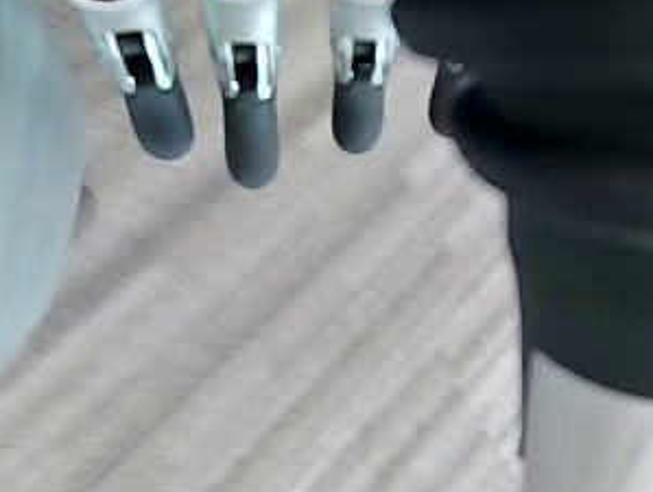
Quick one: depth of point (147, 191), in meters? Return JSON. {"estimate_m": 0.610}
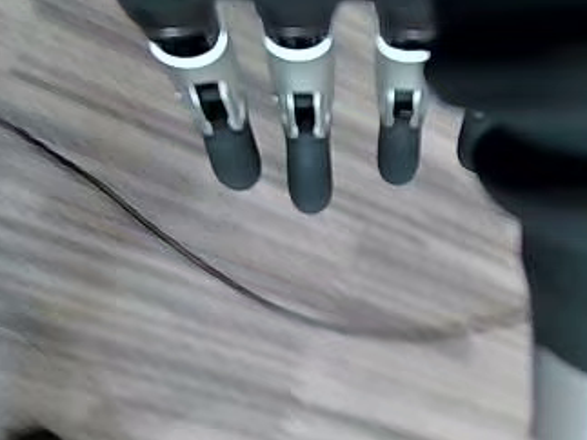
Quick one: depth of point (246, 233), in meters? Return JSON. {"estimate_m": 0.588}
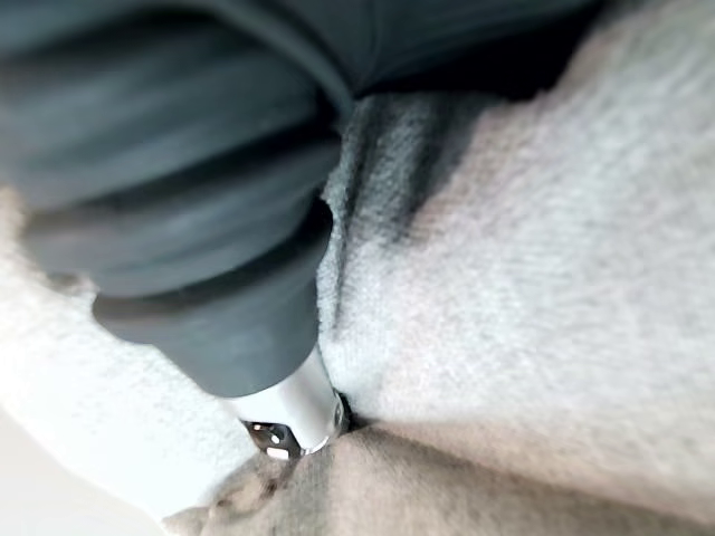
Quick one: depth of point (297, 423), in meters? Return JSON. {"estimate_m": 0.087}
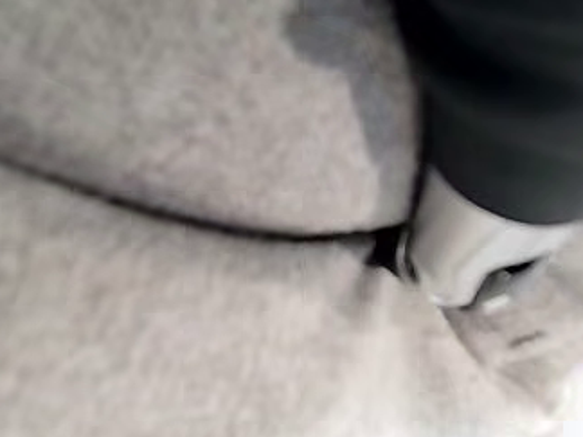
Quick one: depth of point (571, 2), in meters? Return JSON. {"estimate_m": 0.057}
